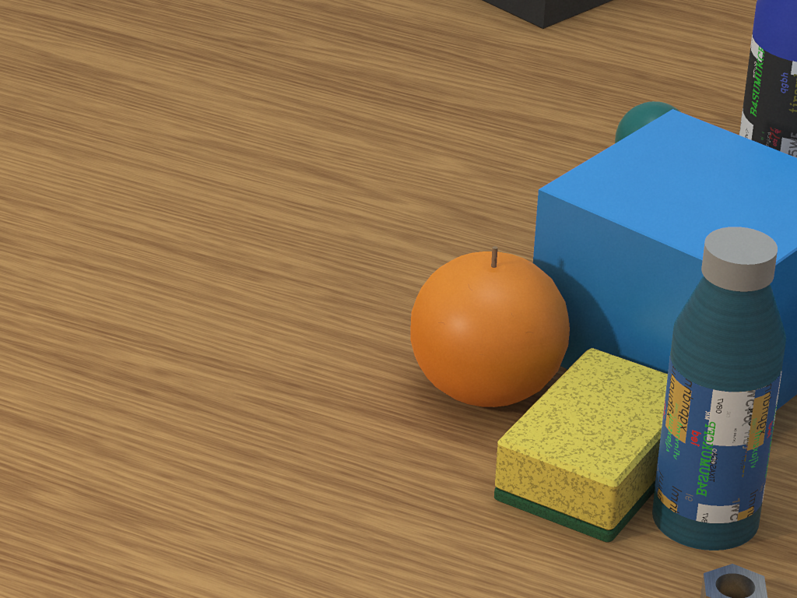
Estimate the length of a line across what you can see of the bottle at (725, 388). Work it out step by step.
Actual span: about 4.7 cm
Edges: (667, 381), (777, 395)
Apparent span = sqrt((777 - 667)^2 + (395 - 381)^2) = 111 px
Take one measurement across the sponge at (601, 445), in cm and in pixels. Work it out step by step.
Actual span: about 6.4 cm
Edges: (521, 418), (657, 465)
Apparent span = sqrt((657 - 521)^2 + (465 - 418)^2) = 144 px
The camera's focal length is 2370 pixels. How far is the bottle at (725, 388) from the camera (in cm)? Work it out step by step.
Depth = focal length * actual span / apparent span = 2370 * 4.7 / 111 = 100.4 cm
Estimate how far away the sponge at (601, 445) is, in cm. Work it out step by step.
Depth = focal length * actual span / apparent span = 2370 * 6.4 / 144 = 105.3 cm
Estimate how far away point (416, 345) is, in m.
1.100
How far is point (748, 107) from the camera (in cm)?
124.8
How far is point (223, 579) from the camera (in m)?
1.005
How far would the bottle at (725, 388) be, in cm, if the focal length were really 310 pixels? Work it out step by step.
Depth = focal length * actual span / apparent span = 310 * 4.7 / 111 = 13.1 cm
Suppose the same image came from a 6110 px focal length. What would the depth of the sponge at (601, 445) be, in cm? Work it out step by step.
Depth = focal length * actual span / apparent span = 6110 * 6.4 / 144 = 271.6 cm
